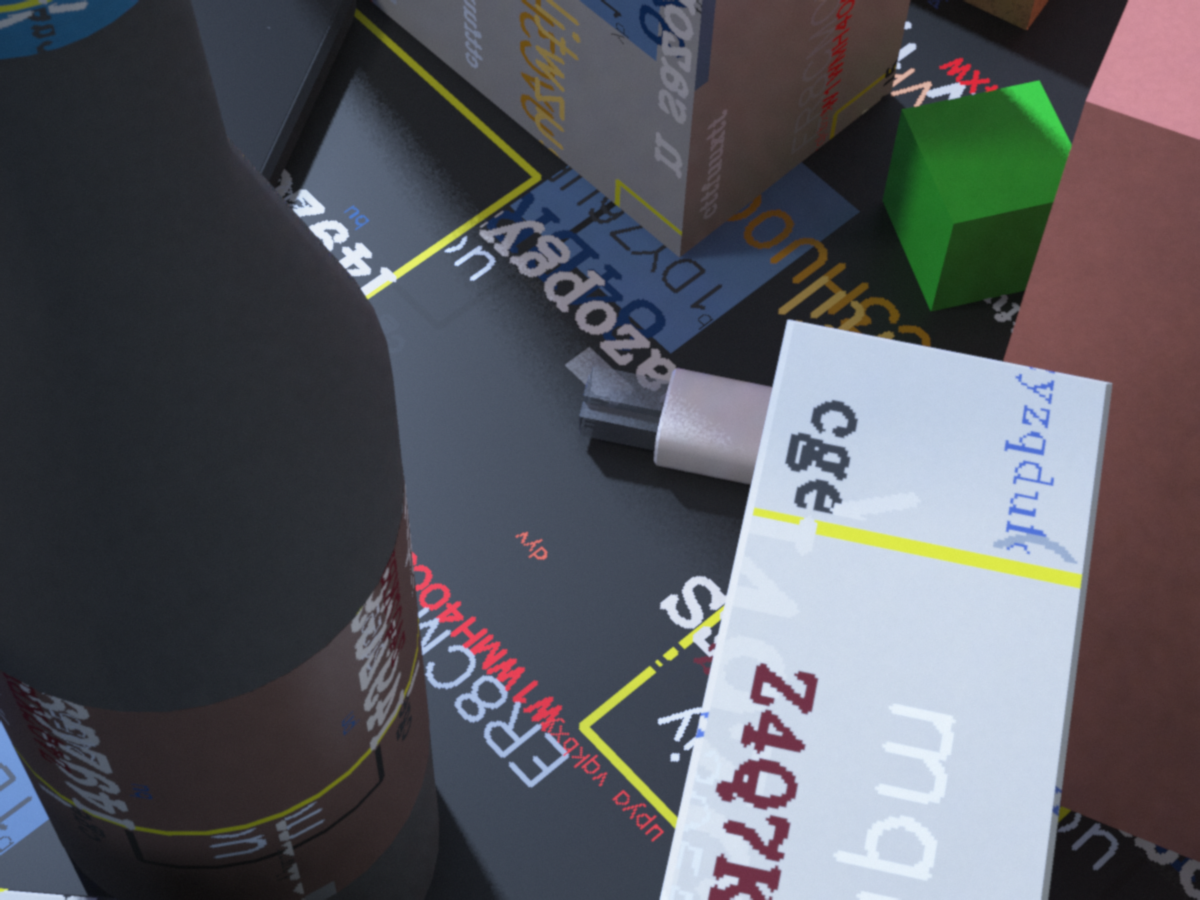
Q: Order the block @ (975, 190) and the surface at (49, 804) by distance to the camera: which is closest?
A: Comparing the block @ (975, 190) with the surface at (49, 804), the nearer to the camera is the surface at (49, 804).
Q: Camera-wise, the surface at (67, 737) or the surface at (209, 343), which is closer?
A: Comparing the surface at (67, 737) with the surface at (209, 343), the nearer to the camera is the surface at (209, 343).
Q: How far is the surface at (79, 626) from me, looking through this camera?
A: In this image, the depth of the surface at (79, 626) is roughly 24.8 cm.
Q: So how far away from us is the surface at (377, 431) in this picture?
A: The z-distance from the camera to the surface at (377, 431) is 25.8 cm.
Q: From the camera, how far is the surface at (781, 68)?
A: By my estimate, the surface at (781, 68) is 42.2 cm from the camera.
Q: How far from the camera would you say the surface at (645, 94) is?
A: Along the camera's viewing axis, the surface at (645, 94) is 41.5 cm out.
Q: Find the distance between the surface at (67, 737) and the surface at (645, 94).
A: Going straight from the surface at (67, 737) to the surface at (645, 94) covers 18.7 cm.
